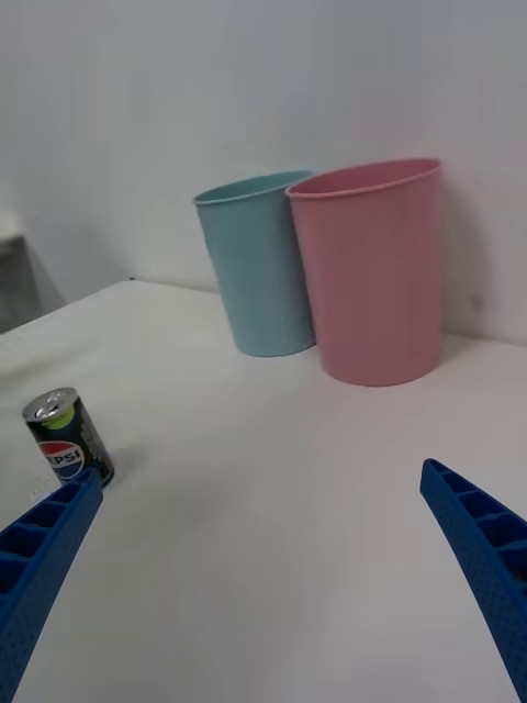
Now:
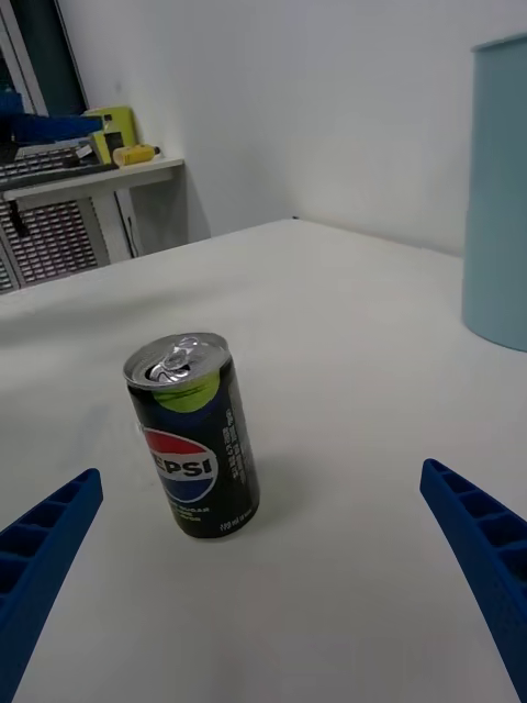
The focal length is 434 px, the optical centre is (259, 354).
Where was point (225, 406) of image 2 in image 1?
[80, 422]
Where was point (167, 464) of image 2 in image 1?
[56, 458]
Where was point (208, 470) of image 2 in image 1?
[78, 456]
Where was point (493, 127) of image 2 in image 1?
[210, 241]
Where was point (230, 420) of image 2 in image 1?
[84, 428]
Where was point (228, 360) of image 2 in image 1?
[77, 398]
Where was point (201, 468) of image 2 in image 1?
[74, 455]
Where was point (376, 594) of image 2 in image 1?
[174, 492]
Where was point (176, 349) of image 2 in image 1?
[48, 400]
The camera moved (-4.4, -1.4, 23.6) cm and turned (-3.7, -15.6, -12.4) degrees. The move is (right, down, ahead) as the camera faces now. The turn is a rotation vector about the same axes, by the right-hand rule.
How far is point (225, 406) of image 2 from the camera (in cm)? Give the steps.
Same point in image 1: (80, 422)
Lens distortion: small
With the camera's turn undone = (80, 422) rotated by (3.7, 15.6, 12.4) degrees = (200, 365)
Parallax in y = 365 - 406 = -41 px
Pixels from centre = 365 - 354 = 11 px
Depth = (focal length * move down - pixels from centre * move ahead) / parallax = (434 * (-1.4) - 11 * 23.6) / (-41) = (-607.6 - 259.6) / (-41) = -867.2 / (-41) = 21.2 cm
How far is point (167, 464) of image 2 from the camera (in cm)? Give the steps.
Same point in image 1: (56, 458)
Lens distortion: small
With the camera's turn undone = (56, 458) rotated by (3.7, 15.6, 12.4) degrees = (175, 392)
Parallax in y = 392 - 464 = -72 px
Pixels from centre = 392 - 354 = 38 px
Depth = (focal length * move down - pixels from centre * move ahead) / parallax = (434 * (-1.4) - 38 * 23.6) / (-72) = (-607.6 - 896.8) / (-72) = -1504.4 / (-72) = 20.9 cm
